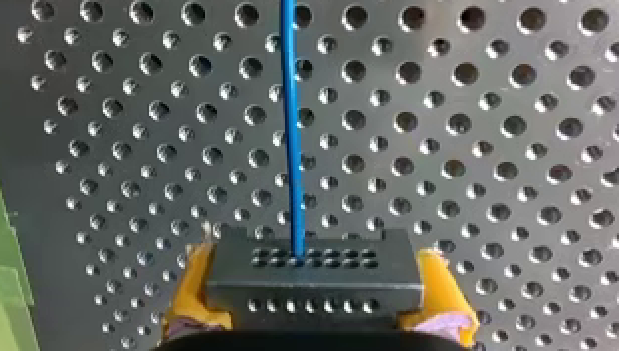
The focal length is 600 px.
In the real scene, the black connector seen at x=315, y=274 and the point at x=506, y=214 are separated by 0.163 metres, point to point.
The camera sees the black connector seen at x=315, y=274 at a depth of 0.111 metres.
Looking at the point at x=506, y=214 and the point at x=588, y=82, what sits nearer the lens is the point at x=588, y=82.
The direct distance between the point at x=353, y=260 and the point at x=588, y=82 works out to 0.145 metres.
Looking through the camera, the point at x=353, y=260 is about 0.116 metres away.
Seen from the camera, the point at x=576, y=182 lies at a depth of 0.237 metres.
